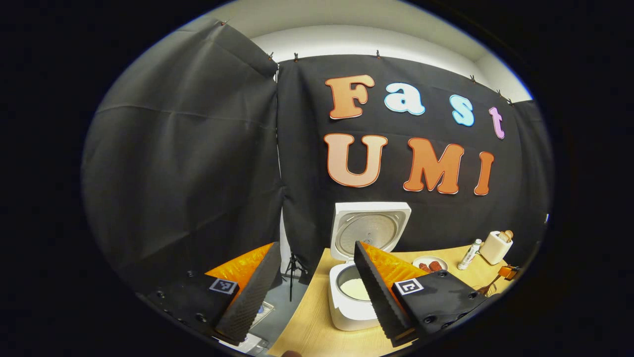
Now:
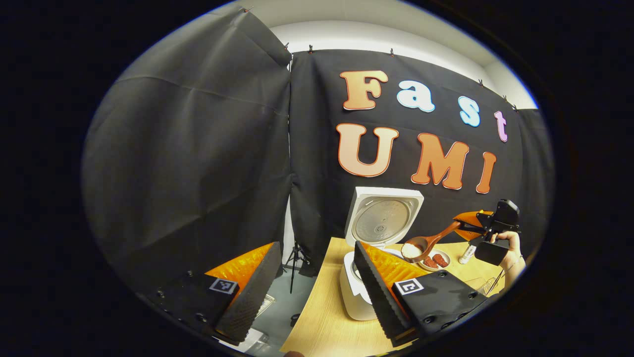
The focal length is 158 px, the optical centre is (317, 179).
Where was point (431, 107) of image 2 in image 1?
[421, 109]
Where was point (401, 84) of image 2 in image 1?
[388, 87]
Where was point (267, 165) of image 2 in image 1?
[256, 180]
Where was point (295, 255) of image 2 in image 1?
[292, 265]
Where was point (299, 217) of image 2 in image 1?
[293, 229]
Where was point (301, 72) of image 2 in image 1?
[287, 82]
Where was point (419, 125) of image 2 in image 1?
[409, 130]
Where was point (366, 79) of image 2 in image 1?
[352, 85]
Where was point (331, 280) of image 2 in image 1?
[321, 291]
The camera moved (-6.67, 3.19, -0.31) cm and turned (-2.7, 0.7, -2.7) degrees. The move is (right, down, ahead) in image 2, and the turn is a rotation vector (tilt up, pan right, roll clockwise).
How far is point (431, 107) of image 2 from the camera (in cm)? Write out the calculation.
Match in image 1: (421, 109)
Lens distortion: too large to triangulate
Depth ≈ 63.2 cm
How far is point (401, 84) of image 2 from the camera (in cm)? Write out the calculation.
Match in image 1: (388, 87)
Lens distortion: too large to triangulate
Depth ≈ 66.0 cm
